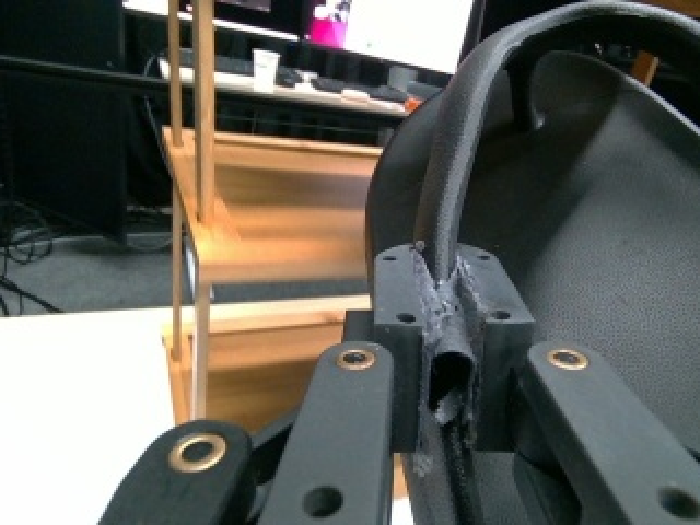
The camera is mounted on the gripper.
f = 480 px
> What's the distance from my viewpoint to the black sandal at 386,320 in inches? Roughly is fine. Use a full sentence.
I can't spot any black sandal.
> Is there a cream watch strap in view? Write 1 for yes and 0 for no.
0
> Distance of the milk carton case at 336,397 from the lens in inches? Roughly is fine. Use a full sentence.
I can't answer that: there isn't a milk carton case in the photo.
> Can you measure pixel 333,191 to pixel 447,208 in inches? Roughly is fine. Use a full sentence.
Pixel 333,191 and pixel 447,208 are 8 inches apart.
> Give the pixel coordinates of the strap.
445,189
